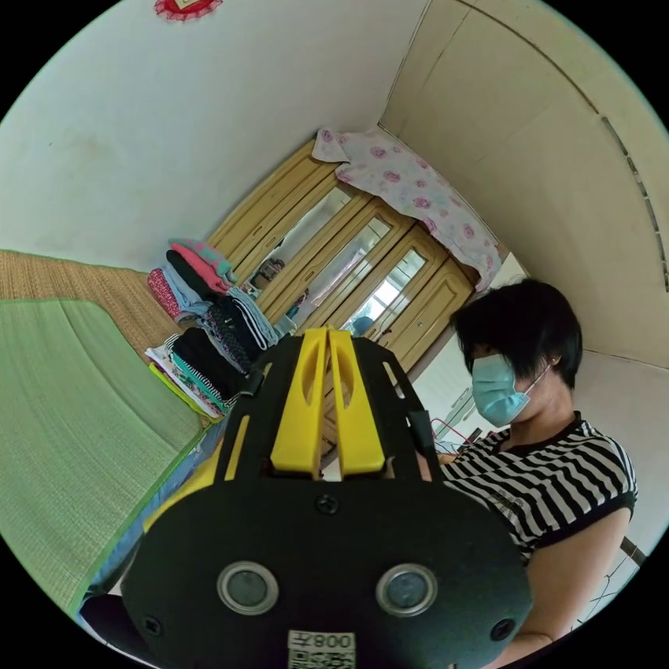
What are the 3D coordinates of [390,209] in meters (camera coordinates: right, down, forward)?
(0.458, -1.007, 1.593)

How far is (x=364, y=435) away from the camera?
69 millimetres

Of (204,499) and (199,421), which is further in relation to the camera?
(199,421)

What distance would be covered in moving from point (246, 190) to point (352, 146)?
103.1 cm

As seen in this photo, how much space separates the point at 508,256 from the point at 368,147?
4.924 feet

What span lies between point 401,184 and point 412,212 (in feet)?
0.988

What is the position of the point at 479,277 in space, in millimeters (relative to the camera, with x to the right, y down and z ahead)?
(1077, -424, 1403)

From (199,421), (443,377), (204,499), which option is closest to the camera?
(204,499)

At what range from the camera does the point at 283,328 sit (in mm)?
1719

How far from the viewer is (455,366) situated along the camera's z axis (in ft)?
4.938

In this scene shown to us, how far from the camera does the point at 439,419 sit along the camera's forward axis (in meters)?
1.542

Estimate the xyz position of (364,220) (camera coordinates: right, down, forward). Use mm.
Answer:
(247, -915, 1636)

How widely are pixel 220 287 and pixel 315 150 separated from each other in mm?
1499

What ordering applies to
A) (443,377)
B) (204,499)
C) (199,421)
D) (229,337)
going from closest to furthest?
(204,499) → (199,421) → (229,337) → (443,377)

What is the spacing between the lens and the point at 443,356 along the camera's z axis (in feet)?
4.956

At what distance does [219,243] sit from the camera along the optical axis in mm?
1650

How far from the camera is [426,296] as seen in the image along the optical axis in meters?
1.593

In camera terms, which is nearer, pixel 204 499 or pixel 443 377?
pixel 204 499

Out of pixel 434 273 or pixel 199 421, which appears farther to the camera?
pixel 434 273

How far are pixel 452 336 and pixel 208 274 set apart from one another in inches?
67.38

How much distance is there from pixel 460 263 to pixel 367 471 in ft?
5.951

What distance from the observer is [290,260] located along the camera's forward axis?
166.0cm

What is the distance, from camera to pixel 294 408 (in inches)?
3.02
